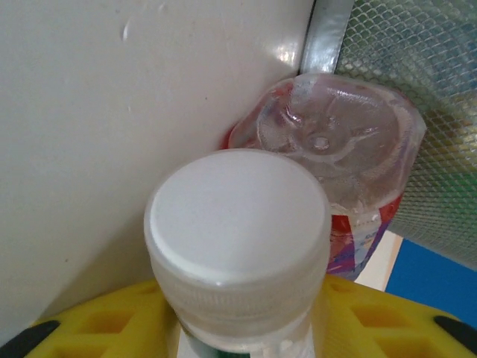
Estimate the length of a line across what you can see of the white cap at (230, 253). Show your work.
Real size ≈ 3.7 cm
Edge pixels: (149, 253), (328, 253)
Size in the image = 328 - 149 = 179 px
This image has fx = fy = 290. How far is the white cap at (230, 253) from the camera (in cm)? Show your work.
Distance from the camera = focal length × real size / size in the image = 290 × 3.7 / 179 = 6.0 cm
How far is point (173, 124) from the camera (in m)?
0.077
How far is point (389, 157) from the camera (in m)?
0.084
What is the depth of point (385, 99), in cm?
9.6
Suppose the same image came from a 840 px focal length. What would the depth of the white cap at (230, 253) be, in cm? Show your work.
Distance from the camera = focal length × real size / size in the image = 840 × 3.7 / 179 = 17.4 cm
